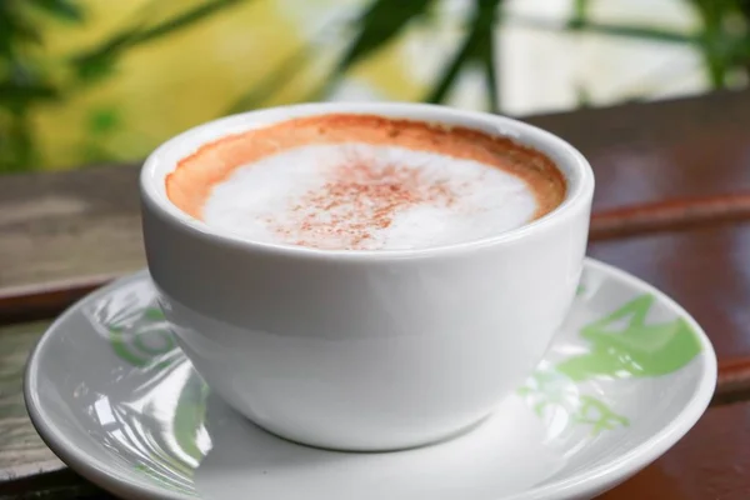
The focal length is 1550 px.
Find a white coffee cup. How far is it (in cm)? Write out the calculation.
Pixel: (365, 303)
Edge pixels: (163, 306), (571, 299)
Span in pixels = √((571 - 163)² + (306 - 299)²) = 408 px
True span ≈ 8.4 cm
Depth = focal length · true span / span in pixels = 1550 · 8.4 / 408 = 31.9 cm
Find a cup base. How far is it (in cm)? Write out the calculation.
Pixel: (368, 441)
Edge pixels: (253, 424), (490, 414)
Span in pixels = √((490 - 253)² + (424 - 414)²) = 237 px
True span ≈ 5.0 cm
Depth = focal length · true span / span in pixels = 1550 · 5.0 / 237 = 32.7 cm
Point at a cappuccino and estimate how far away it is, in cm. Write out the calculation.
Pixel: (365, 185)
Edge pixels: (166, 181), (564, 185)
Span in pixels = √((564 - 166)² + (185 - 181)²) = 398 px
True span ≈ 9.3 cm
Depth = focal length · true span / span in pixels = 1550 · 9.3 / 398 = 36.2 cm
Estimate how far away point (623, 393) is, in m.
0.350
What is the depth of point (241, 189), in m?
0.360
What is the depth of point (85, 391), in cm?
34.6
